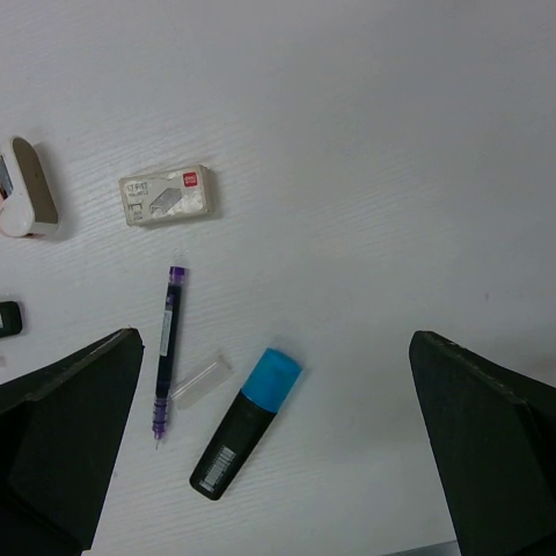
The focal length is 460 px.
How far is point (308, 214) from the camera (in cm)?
28.5
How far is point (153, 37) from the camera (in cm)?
29.4
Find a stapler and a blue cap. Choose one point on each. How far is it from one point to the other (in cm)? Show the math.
Stapler: at (7, 182), depth ≈ 28.6 cm
Blue cap: at (275, 373), depth ≈ 27.7 cm
Gap across the image ≈ 20.7 cm
Depth gap = 28.6 - 27.7 = 0.9 cm
Distance = √(gap across the image² + depth gap²) = √(20.7² + 0.9²) = 20.7 cm
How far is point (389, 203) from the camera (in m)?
0.278
